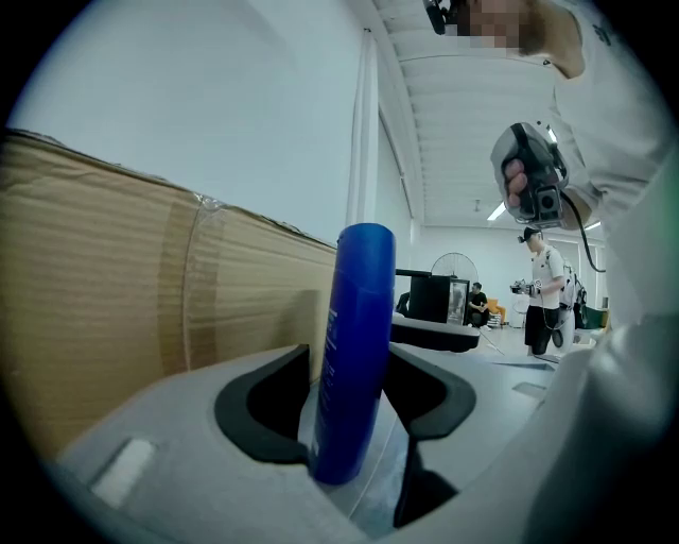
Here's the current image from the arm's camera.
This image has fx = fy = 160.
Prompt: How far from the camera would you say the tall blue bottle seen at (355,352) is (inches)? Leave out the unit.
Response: 3.2

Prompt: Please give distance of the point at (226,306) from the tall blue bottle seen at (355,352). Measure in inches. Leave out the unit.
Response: 4.0

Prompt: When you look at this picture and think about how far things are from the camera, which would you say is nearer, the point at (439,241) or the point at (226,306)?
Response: point at (226,306)

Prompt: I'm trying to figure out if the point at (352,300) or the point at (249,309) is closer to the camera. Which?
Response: point at (352,300)

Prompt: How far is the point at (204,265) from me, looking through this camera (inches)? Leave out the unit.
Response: 3.6

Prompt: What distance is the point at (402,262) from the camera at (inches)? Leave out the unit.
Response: 108.4

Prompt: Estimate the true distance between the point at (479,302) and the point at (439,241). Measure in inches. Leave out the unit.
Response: 77.2

